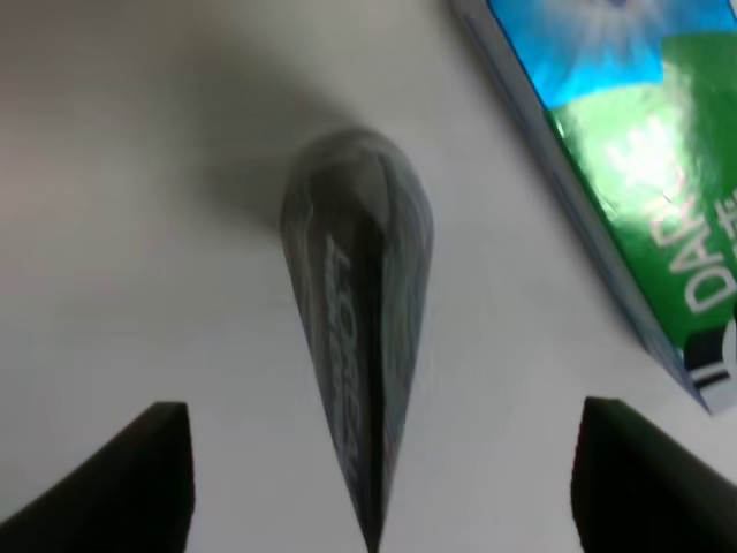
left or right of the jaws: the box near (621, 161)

Looks like right.

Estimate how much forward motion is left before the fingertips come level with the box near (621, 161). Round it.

Around 10 cm forward.

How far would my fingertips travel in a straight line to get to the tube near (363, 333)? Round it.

The gap is 2 cm.

